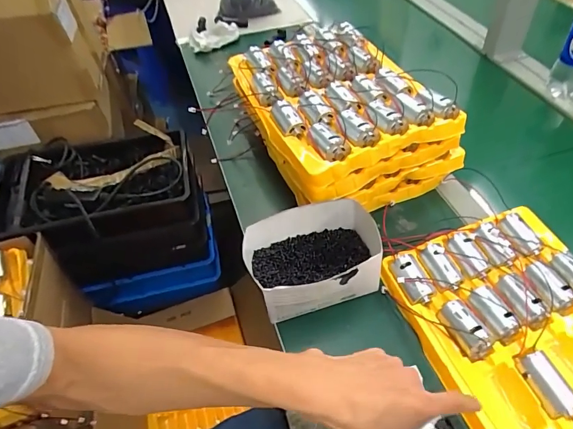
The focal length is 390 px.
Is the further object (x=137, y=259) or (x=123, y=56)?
(x=123, y=56)

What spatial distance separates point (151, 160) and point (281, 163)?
0.502 meters

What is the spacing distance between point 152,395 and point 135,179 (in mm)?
712

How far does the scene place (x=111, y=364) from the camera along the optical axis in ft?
1.110

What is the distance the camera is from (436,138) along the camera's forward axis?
49.0 centimetres

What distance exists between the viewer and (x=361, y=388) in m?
0.299

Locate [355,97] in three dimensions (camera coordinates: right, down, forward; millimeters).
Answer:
(97, -159, 529)

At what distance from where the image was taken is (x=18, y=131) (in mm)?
1003

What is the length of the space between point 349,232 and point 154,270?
690 mm

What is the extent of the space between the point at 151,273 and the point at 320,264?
0.689 meters

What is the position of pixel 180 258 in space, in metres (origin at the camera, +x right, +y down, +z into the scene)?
(-0.262, 0.114, 1.046)

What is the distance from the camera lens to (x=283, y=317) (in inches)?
18.02

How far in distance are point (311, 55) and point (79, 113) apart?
0.644 m

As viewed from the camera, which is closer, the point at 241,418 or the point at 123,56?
the point at 241,418

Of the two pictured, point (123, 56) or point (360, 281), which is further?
point (123, 56)

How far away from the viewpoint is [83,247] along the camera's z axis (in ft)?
2.971

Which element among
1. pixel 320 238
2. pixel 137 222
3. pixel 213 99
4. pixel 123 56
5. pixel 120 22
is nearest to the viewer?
pixel 320 238

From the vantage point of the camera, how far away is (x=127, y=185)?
3.119 feet

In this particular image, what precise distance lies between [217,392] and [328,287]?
155mm

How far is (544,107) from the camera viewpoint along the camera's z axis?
0.764 metres

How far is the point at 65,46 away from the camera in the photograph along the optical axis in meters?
0.901

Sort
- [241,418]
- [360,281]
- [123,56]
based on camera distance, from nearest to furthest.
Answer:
[360,281] < [241,418] < [123,56]

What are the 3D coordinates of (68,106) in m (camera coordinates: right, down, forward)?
(-0.497, -0.249, 1.005)
